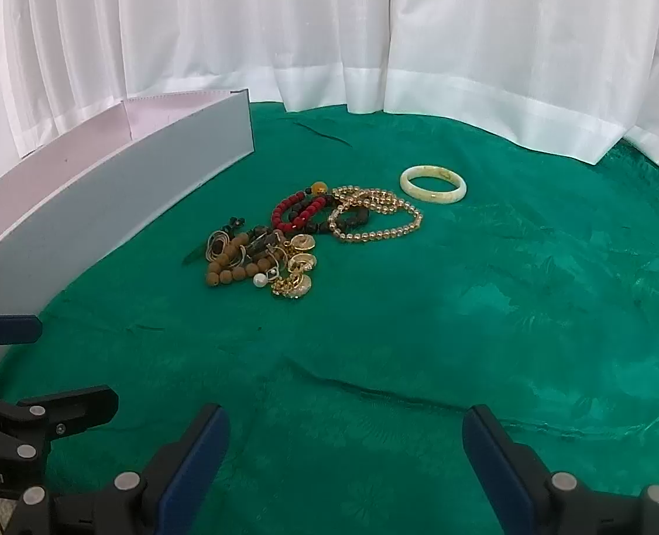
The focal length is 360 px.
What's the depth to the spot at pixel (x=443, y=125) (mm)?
573 millimetres

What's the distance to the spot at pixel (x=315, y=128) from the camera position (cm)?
57.7 centimetres

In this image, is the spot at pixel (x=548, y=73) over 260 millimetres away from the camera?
Yep

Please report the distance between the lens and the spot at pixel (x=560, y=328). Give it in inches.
9.5 inches

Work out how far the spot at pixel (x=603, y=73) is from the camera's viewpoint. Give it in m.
0.429 metres

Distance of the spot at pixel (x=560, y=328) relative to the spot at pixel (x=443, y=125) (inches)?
17.6 inches

